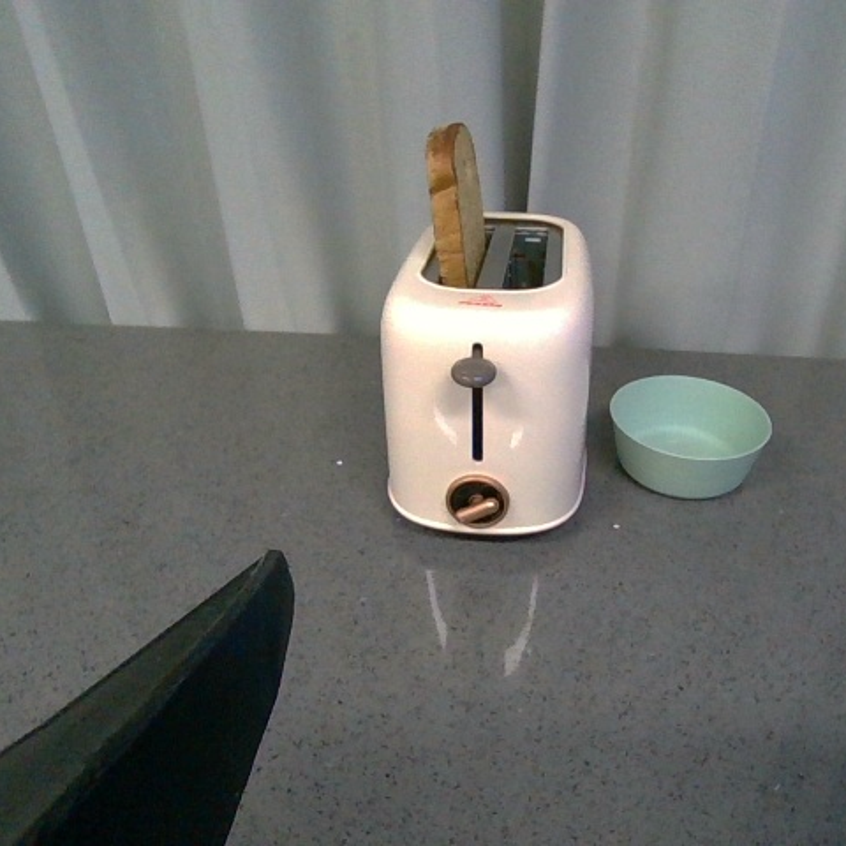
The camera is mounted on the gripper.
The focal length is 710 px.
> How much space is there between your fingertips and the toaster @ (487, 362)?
284 millimeters.
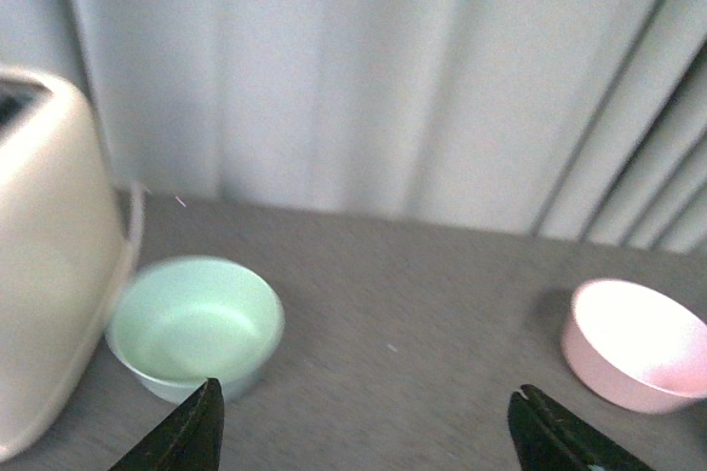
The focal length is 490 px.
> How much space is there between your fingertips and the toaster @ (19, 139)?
259 millimeters.
